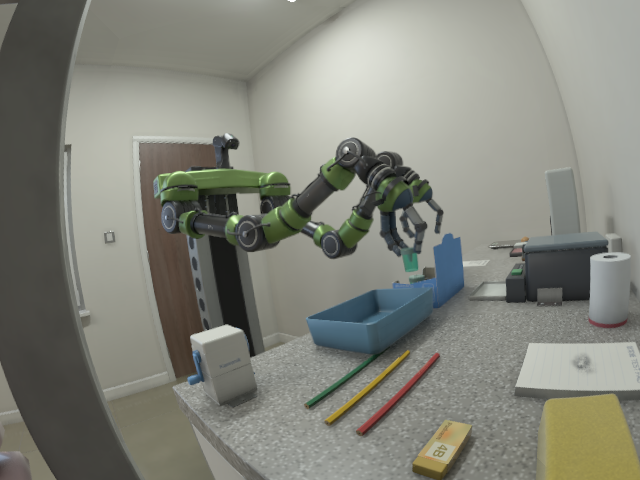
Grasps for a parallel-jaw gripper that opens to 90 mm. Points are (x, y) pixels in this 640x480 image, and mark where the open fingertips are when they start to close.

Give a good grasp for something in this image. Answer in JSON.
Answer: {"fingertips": [[386, 389], [422, 396]]}

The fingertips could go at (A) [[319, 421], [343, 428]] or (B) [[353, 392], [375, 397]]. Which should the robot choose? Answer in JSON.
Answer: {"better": "B", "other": "off_balance"}

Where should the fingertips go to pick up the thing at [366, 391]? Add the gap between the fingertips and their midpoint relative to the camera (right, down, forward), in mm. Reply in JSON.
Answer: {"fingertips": [[368, 373], [400, 383]], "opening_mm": 49, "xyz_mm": [77, 166, 325]}

